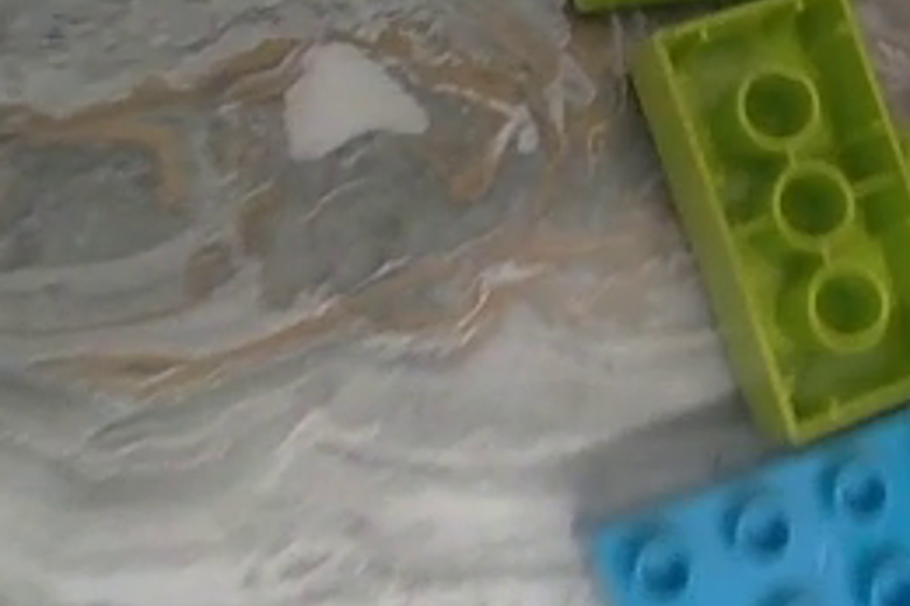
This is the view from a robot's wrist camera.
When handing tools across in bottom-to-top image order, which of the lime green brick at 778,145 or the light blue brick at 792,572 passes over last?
The lime green brick.
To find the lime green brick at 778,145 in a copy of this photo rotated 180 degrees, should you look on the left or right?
Left.
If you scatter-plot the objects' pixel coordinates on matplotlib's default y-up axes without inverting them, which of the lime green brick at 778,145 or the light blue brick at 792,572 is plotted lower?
The lime green brick.
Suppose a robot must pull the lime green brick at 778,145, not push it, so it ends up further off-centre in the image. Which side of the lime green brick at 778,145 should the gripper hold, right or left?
Right.
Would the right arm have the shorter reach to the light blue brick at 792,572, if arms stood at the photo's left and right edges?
Yes.
